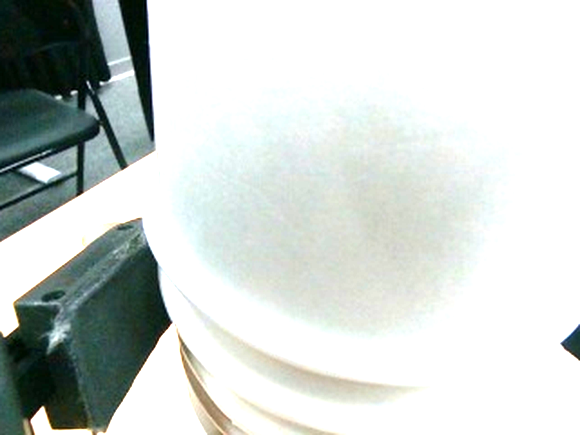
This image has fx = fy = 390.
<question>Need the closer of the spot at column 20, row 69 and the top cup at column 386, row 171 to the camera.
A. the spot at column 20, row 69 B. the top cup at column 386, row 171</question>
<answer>B. the top cup at column 386, row 171</answer>
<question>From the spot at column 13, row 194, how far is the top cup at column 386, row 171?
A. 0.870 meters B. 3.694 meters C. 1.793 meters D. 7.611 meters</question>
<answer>C. 1.793 meters</answer>
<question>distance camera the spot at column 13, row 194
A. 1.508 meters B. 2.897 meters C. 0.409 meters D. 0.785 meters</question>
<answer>A. 1.508 meters</answer>
